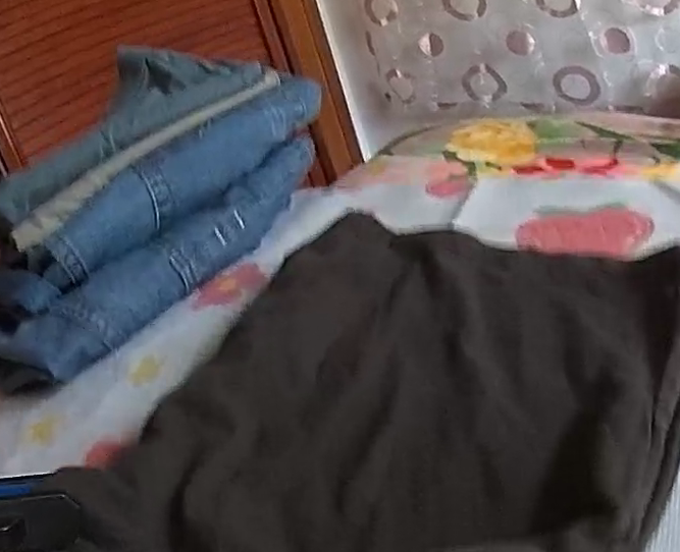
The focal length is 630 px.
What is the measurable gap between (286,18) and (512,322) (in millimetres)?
1277

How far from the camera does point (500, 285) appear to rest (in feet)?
1.045

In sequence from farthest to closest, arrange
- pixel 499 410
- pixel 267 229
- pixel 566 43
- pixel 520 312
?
pixel 566 43
pixel 267 229
pixel 520 312
pixel 499 410

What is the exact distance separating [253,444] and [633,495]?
0.154 meters

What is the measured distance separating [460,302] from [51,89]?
89.1 centimetres

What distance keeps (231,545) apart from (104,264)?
0.262 metres

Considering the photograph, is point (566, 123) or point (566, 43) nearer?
point (566, 123)

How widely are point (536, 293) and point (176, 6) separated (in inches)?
42.90

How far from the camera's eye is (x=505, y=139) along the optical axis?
1358 millimetres

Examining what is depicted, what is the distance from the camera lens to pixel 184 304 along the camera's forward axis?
440 millimetres

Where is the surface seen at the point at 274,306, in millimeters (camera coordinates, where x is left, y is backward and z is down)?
(36, -353, 16)

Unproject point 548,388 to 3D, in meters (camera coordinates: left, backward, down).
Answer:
(-0.083, -0.245, 0.043)

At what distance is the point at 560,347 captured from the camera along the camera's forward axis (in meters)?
0.265

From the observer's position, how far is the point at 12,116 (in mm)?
891

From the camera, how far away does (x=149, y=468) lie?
25.1 cm

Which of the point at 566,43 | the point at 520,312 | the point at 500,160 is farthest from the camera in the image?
the point at 566,43

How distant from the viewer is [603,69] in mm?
1886

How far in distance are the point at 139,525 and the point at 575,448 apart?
164mm

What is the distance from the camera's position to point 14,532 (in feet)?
0.572

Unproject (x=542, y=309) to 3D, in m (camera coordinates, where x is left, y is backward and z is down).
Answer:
(-0.095, -0.294, 0.014)

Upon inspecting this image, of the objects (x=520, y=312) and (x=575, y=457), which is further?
(x=520, y=312)

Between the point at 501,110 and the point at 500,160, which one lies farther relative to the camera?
the point at 501,110

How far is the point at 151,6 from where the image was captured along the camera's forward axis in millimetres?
1106
